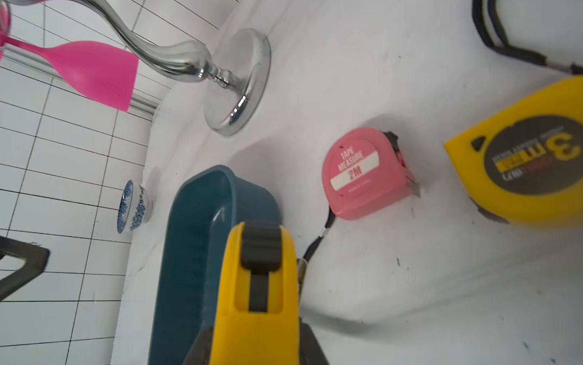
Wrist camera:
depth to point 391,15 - 9.6 in
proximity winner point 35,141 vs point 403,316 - Point 403,316
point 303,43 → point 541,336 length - 11.8 in
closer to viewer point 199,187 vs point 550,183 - Point 550,183
